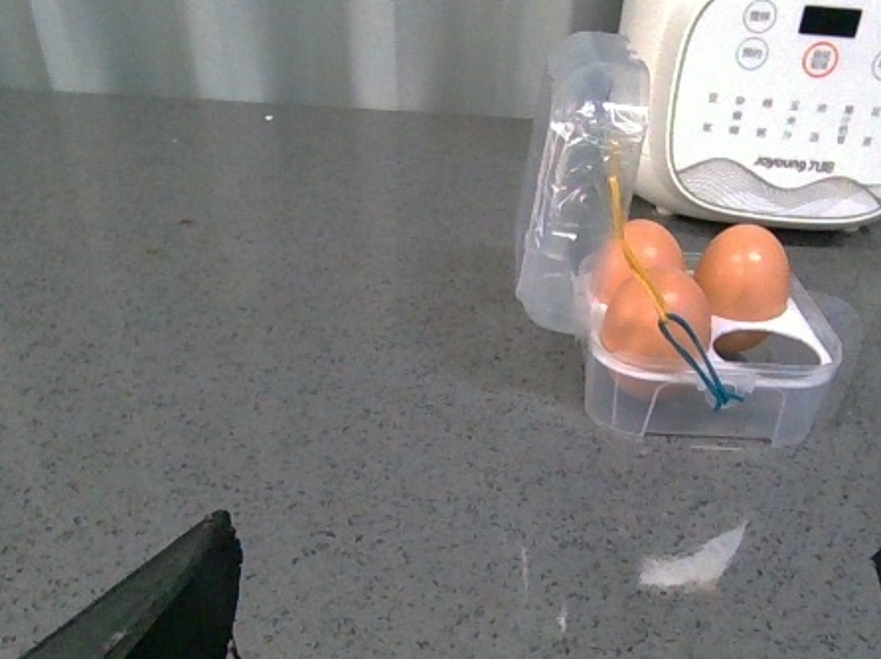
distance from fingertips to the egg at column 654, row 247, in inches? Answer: 9.8 in
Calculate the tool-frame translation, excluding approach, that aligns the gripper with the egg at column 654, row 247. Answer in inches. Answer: 2.4 in right, 1.9 in down
